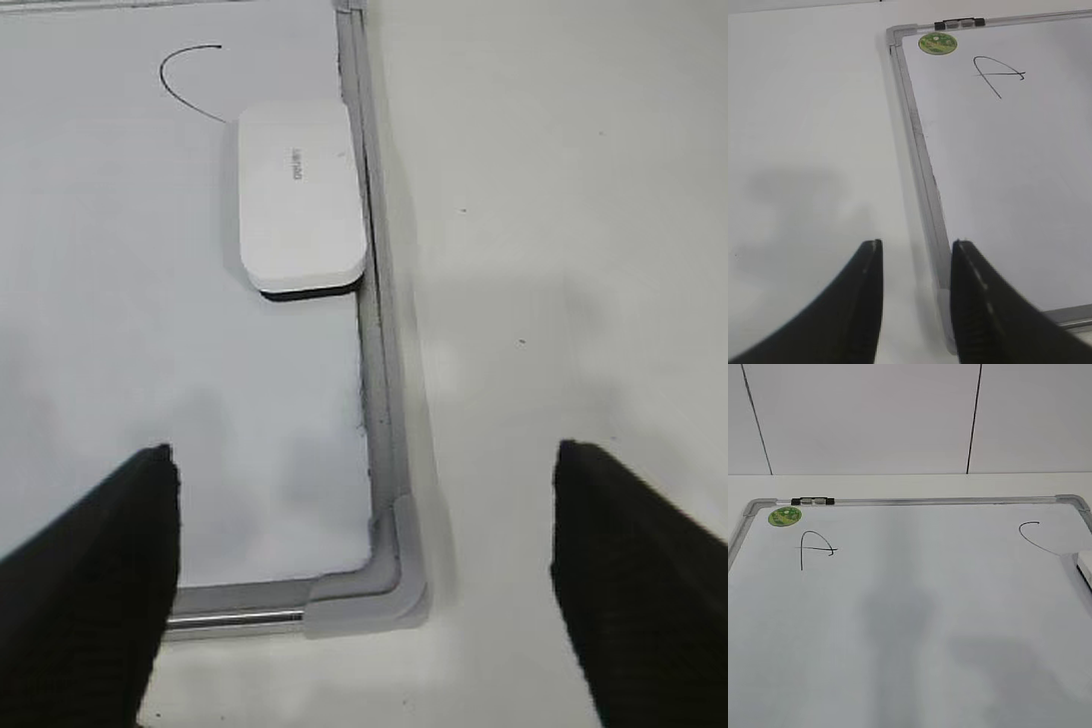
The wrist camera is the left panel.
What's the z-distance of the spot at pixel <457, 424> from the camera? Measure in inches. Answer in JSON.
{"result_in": 13.6}

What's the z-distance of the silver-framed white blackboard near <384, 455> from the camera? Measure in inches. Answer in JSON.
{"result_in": 12.9}

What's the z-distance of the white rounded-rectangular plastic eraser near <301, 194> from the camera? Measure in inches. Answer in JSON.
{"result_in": 15.4}

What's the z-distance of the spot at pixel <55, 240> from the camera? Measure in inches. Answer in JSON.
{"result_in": 15.9}

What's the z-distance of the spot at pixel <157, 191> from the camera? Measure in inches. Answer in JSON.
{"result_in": 16.7}

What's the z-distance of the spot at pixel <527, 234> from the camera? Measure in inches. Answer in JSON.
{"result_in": 16.1}

